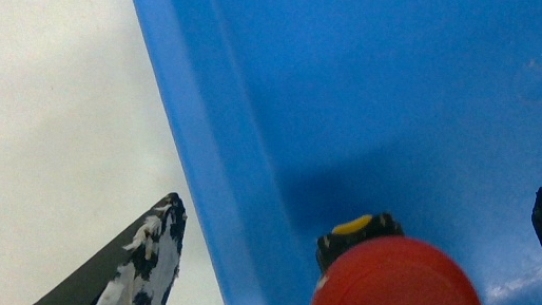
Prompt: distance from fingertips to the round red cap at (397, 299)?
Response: I'd put it at 2.3 centimetres.

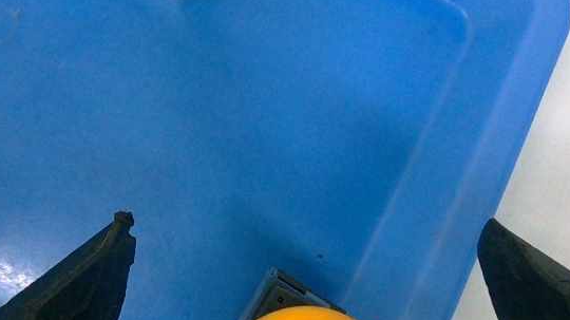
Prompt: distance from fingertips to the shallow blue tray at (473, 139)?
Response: I'd put it at 8.0 centimetres.

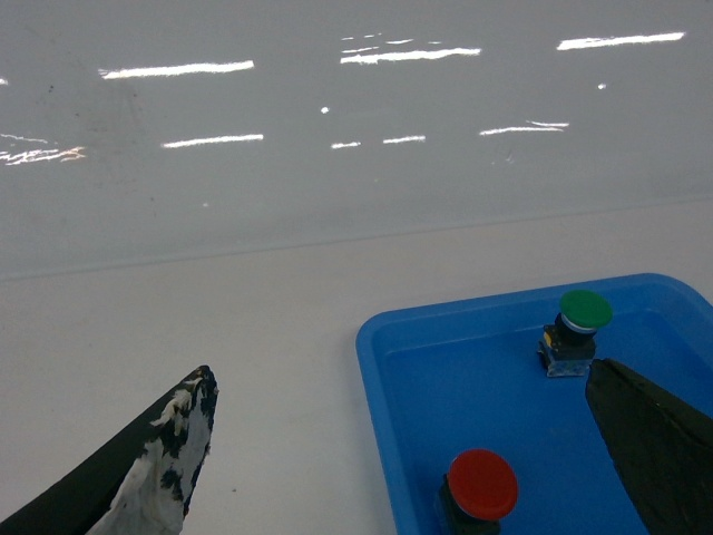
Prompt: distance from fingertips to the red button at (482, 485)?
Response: I'd put it at 18.2 centimetres.

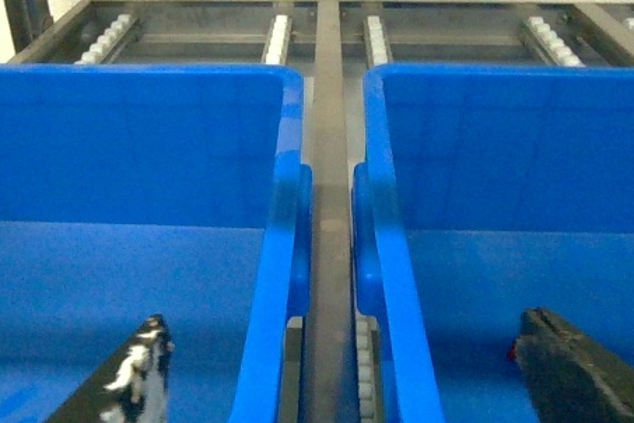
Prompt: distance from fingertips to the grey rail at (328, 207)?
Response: I'd put it at 42.3 centimetres.

